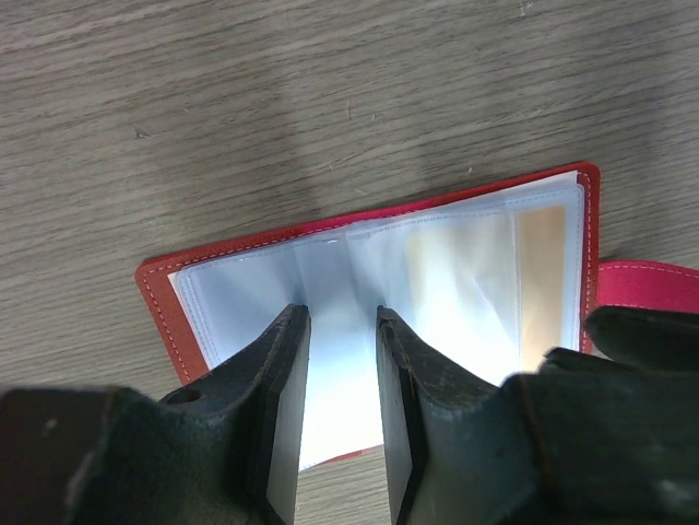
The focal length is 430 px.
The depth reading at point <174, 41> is 118mm.
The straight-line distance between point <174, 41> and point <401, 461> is 121mm.
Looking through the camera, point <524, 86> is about 131mm away.
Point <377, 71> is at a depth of 126mm.
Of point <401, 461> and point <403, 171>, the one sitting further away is point <403, 171>.
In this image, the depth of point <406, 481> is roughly 75mm.
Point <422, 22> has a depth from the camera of 121mm.
